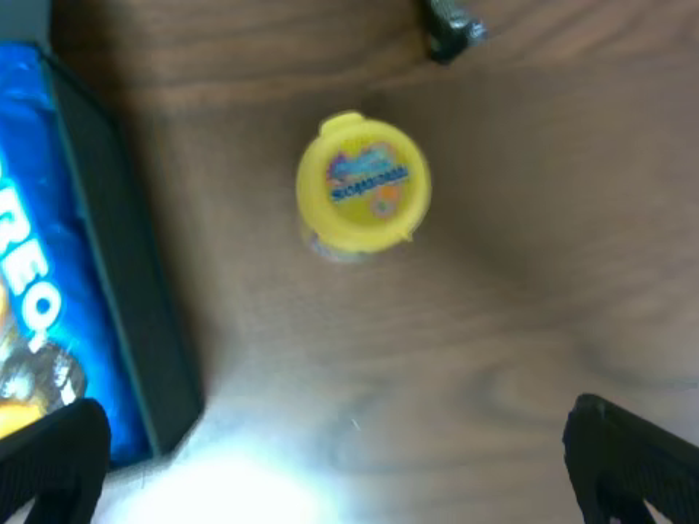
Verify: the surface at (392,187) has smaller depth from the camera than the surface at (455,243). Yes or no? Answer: yes
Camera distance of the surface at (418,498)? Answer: 27.7 cm
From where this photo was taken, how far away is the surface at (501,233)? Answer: 29.5 cm
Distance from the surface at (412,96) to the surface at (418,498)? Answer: 24.2 cm
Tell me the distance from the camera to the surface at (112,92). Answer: 27.6 cm
